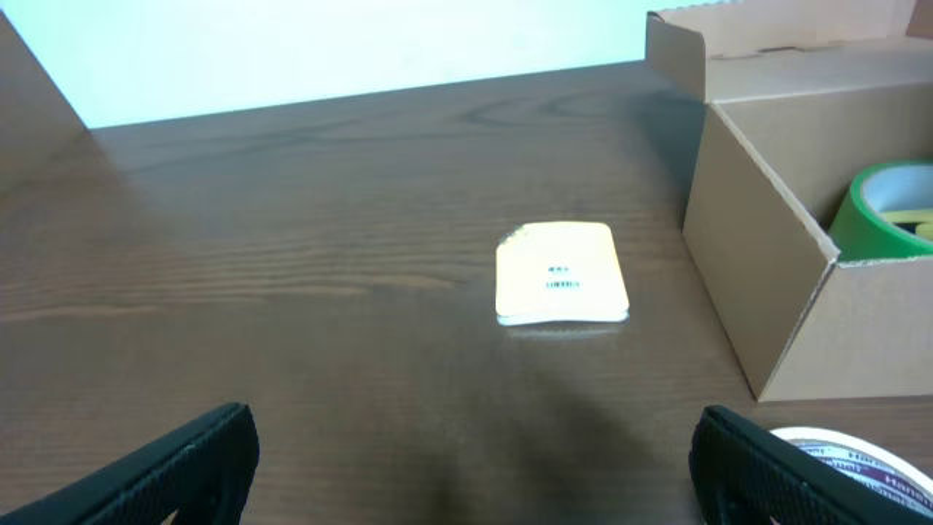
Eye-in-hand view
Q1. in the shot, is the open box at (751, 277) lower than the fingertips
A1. No.

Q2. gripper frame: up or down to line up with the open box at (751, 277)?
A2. In the gripper's own frame, the vertical direction toward the open box at (751, 277) is down.

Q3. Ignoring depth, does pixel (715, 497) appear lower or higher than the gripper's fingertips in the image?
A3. In the image, pixel (715, 497) appears lower than the gripper's fingertips.

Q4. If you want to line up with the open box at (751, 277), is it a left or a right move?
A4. That's right.

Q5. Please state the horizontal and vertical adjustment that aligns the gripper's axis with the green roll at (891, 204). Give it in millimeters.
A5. The gripper should go 257 millimeters to the right and 22 millimeters down.

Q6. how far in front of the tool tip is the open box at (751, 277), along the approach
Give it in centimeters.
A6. Close to 13.4 centimeters.

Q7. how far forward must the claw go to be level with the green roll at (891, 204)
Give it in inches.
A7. 8.0 inches or so.

